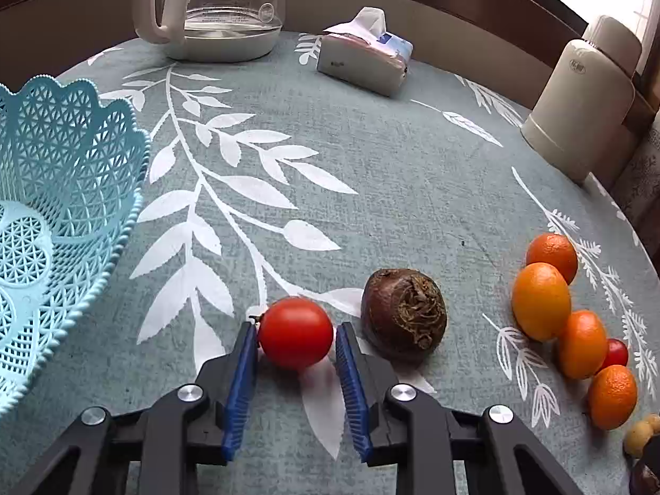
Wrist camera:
- Judging by the image, how wide do you think the red tomato at 295,332 is, in centimetres?
- I'd estimate 2.6 cm.
- Please report the distance between the lens and the red tomato at 295,332. I need it in centimetres.
- The red tomato at 295,332 sits about 10.5 cm away.
- Checking: how far is the desk at 402,180 from my camera right now, in centimetres?
- The camera is 20.9 cm from the desk at 402,180.
